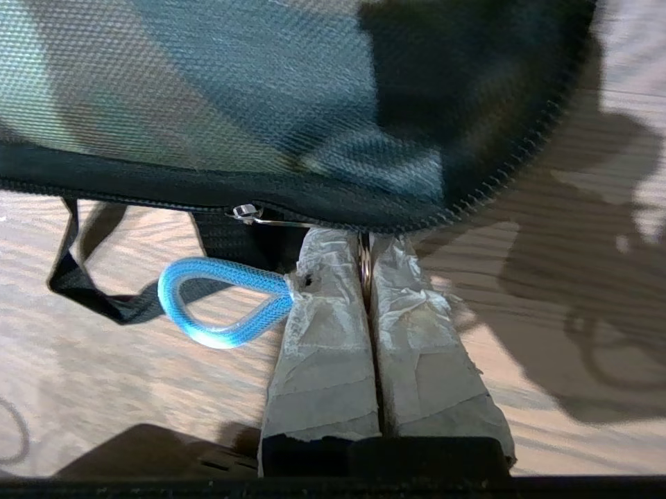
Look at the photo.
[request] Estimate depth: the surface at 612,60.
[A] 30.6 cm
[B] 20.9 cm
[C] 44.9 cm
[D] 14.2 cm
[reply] B
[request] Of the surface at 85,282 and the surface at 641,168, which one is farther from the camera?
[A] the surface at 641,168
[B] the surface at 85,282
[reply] B
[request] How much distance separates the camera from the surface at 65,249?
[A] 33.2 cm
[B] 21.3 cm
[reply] A
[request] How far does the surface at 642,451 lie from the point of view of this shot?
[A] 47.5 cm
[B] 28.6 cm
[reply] B
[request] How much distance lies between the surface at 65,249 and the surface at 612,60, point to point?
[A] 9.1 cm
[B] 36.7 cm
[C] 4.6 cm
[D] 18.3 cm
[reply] B
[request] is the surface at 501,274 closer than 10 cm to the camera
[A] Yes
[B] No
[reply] B
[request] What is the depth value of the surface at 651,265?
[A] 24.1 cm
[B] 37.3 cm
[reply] A
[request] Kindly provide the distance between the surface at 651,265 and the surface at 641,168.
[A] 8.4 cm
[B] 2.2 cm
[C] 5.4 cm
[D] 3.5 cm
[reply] C
